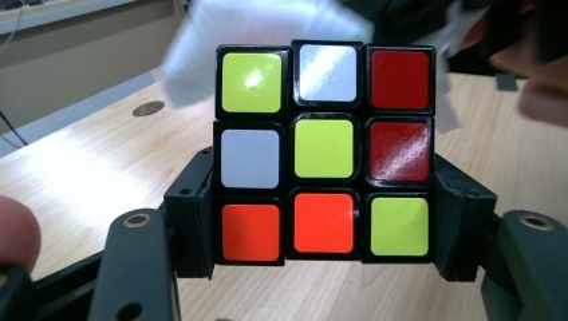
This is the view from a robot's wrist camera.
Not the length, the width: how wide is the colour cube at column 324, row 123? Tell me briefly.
60 millimetres or so.

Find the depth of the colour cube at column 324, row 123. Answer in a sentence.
It's 80 millimetres away.

